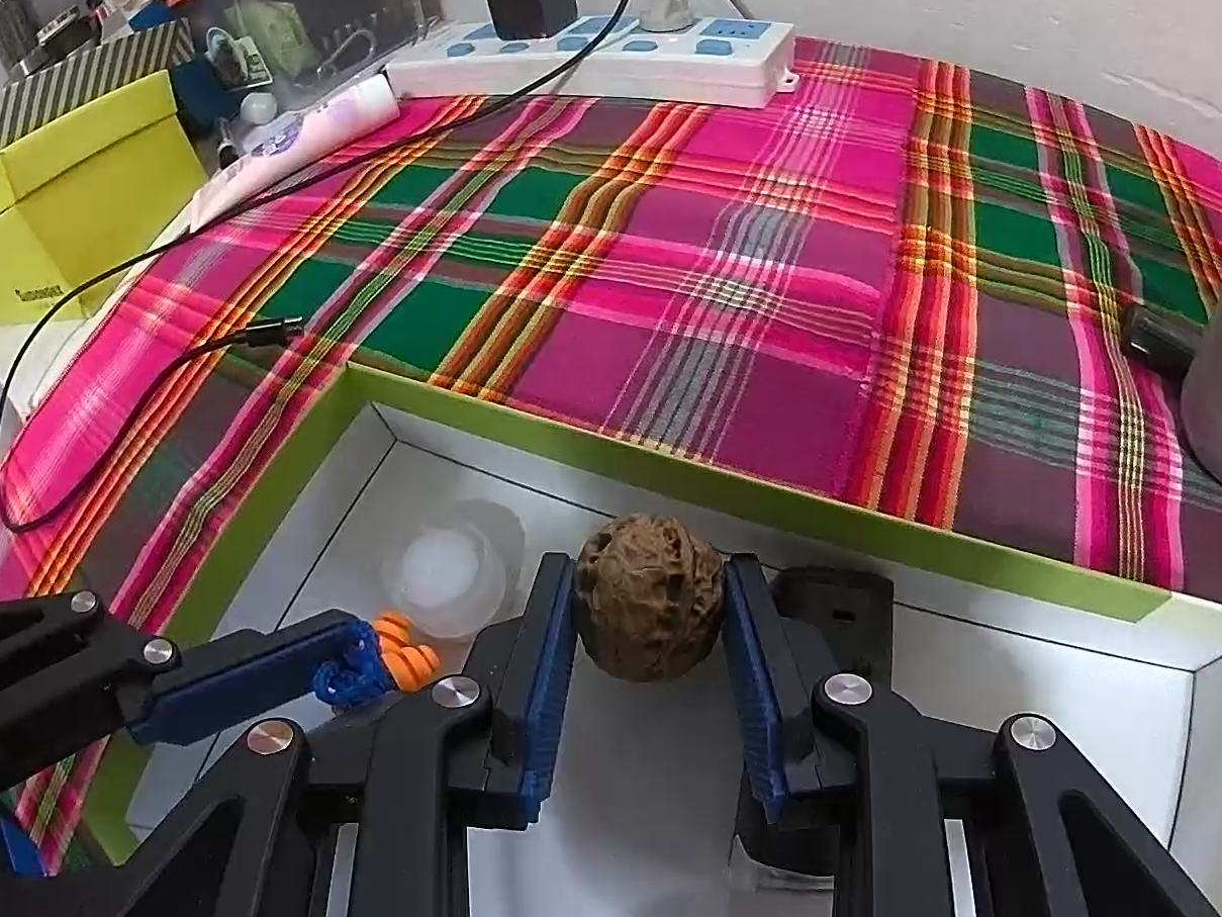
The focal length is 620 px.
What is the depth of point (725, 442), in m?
0.16
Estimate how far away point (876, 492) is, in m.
0.15
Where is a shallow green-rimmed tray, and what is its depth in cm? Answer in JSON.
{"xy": [748, 481], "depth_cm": 11.7}
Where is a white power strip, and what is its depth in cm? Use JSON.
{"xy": [605, 57], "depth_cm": 28.6}
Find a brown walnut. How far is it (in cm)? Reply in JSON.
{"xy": [647, 599], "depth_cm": 10.4}
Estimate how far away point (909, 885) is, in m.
0.04
